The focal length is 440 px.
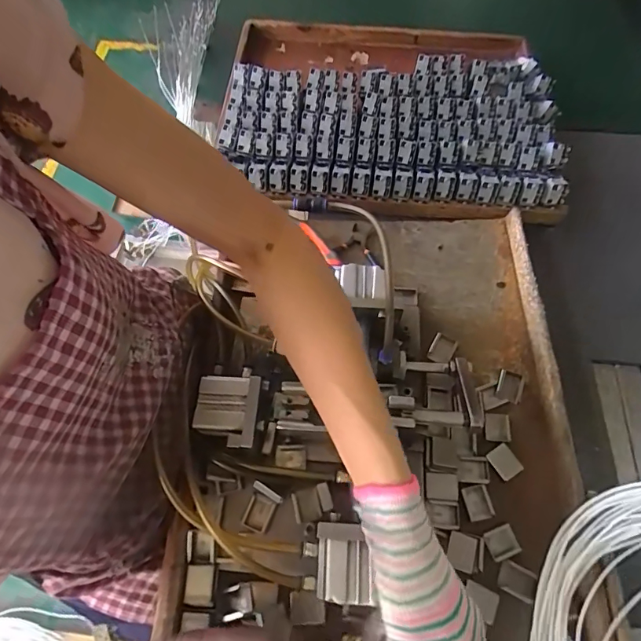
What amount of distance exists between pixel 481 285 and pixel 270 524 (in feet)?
1.255

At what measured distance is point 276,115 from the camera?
0.639 meters

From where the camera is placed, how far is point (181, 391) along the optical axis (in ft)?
1.436

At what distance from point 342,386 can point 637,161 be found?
29.22 inches

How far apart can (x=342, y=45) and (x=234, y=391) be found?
2.381ft

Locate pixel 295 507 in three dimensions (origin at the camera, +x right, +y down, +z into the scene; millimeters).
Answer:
(-25, 186, 437)

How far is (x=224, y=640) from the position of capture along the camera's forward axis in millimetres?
315

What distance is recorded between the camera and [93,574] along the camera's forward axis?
1.359ft

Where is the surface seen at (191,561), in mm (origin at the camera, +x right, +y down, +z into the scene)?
(-125, 233, 425)

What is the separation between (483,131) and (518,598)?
58.1 cm

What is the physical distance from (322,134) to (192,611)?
59.2 cm

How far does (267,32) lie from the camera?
826mm

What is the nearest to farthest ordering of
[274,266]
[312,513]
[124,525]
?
[274,266]
[124,525]
[312,513]

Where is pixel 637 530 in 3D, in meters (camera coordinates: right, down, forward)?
(0.287, 0.190, 0.396)

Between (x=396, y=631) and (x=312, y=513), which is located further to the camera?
(x=312, y=513)

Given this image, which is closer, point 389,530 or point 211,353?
point 389,530

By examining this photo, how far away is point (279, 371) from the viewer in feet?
1.588

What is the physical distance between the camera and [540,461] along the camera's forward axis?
45.6 centimetres

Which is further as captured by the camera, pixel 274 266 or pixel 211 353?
pixel 211 353

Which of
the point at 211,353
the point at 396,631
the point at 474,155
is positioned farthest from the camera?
the point at 474,155

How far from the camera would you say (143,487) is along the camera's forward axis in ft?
1.298

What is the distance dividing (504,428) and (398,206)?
31.8 cm

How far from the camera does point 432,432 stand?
48.6 centimetres
